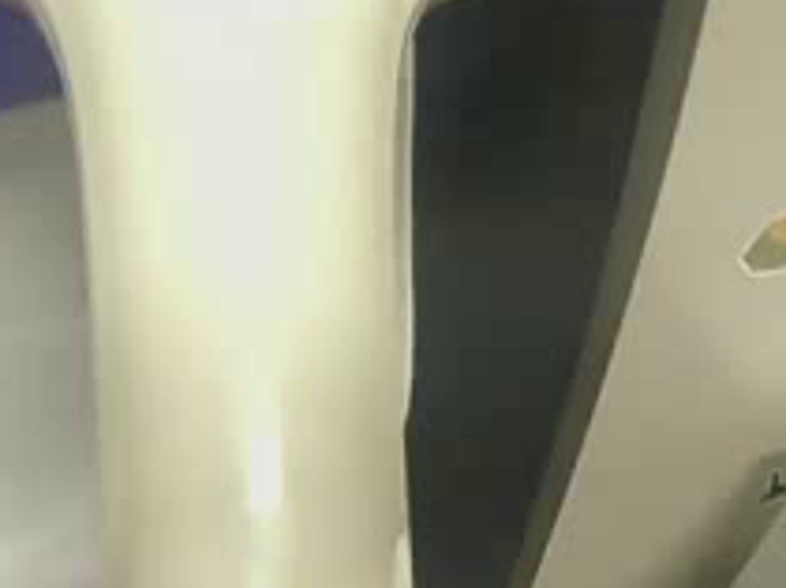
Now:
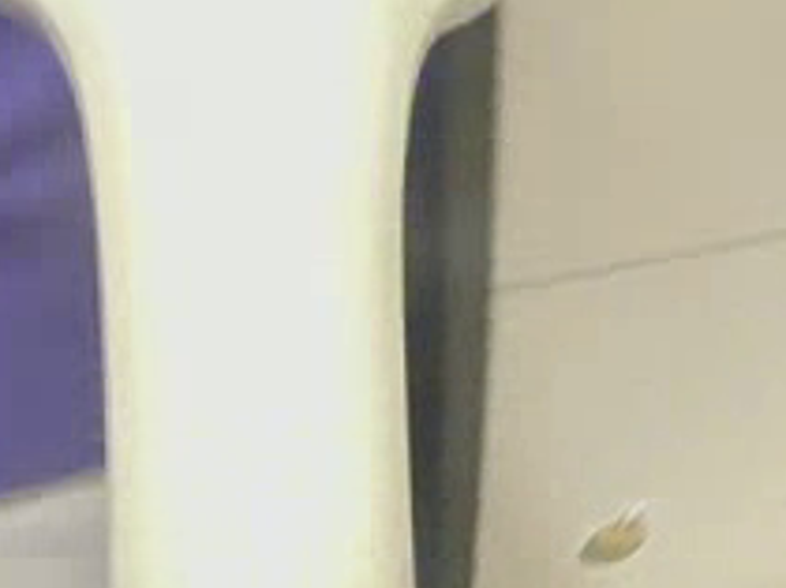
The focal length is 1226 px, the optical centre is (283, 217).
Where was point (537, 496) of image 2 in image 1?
[719, 169]
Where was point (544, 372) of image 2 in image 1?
[757, 14]
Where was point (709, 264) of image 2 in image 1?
out of view
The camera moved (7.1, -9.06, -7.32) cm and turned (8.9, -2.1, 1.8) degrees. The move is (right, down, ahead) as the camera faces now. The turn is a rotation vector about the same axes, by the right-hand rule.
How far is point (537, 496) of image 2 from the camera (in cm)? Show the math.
Match in image 1: (719, 169)
Lens distortion: too large to triangulate
Depth ≈ 50.8 cm
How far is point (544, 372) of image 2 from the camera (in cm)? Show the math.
Match in image 1: (757, 14)
Lens distortion: too large to triangulate
Depth ≈ 45.8 cm
